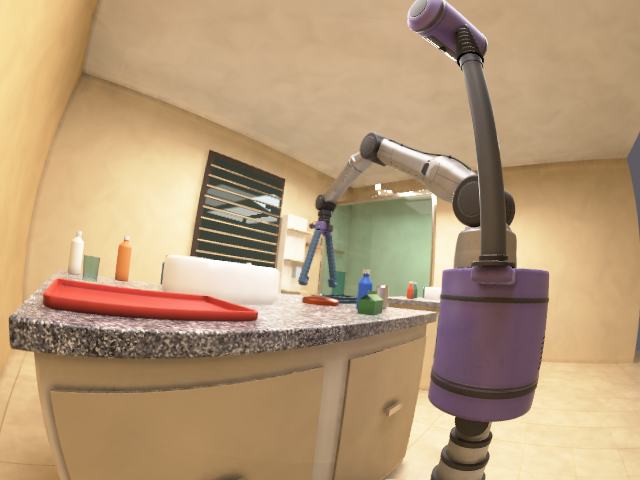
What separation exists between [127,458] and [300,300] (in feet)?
3.860

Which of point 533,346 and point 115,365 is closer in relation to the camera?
point 115,365

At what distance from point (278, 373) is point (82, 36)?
9.861ft

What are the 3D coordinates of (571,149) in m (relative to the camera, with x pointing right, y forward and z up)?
(3.516, 2.729, 1.265)

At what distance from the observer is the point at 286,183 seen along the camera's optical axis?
448.5 cm

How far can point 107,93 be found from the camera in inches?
93.24

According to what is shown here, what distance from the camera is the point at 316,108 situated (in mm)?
3107

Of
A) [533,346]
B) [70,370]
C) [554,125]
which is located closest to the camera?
[70,370]

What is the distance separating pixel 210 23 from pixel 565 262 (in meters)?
5.031

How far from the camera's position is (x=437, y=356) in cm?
60.9

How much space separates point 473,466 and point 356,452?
0.471m

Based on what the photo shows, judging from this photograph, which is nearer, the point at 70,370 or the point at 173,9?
the point at 70,370

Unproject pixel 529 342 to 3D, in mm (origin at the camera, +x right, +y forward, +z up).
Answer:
(444, 461, -217)

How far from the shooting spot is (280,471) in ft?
1.879

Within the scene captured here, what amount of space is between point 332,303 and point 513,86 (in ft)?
8.865

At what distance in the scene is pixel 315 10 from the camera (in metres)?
1.681

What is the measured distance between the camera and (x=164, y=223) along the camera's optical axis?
302.3cm

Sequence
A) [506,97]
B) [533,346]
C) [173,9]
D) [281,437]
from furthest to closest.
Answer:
[506,97] → [173,9] → [281,437] → [533,346]

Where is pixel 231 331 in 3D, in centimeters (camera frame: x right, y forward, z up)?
(-16.5, 49.4, -17.1)

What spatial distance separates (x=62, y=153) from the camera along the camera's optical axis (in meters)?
2.054

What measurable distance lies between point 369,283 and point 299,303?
331 millimetres

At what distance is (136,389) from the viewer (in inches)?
14.64

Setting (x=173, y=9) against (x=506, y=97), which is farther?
(x=506, y=97)
